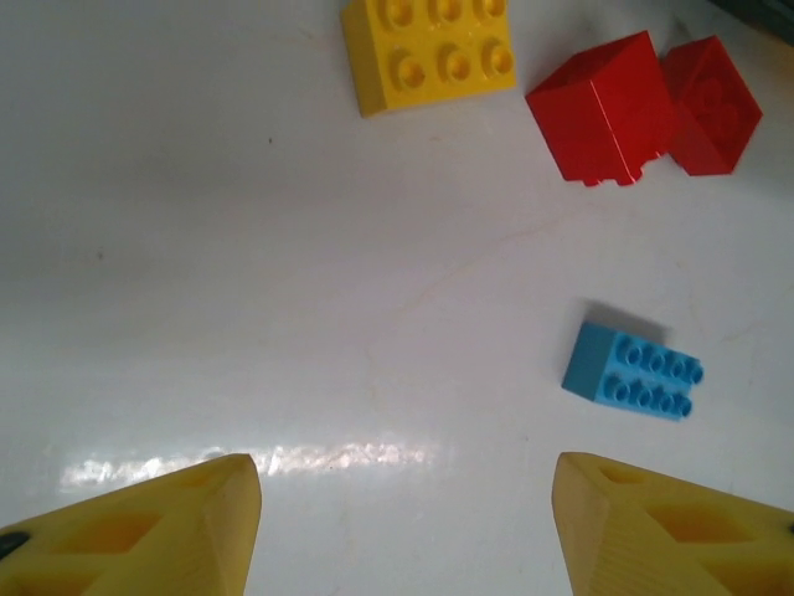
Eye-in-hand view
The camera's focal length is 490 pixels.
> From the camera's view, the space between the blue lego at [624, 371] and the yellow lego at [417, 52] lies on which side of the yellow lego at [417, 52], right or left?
right
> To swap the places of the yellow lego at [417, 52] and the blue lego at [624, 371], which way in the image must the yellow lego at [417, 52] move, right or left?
right
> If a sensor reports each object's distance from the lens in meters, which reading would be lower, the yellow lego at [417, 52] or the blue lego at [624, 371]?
the yellow lego
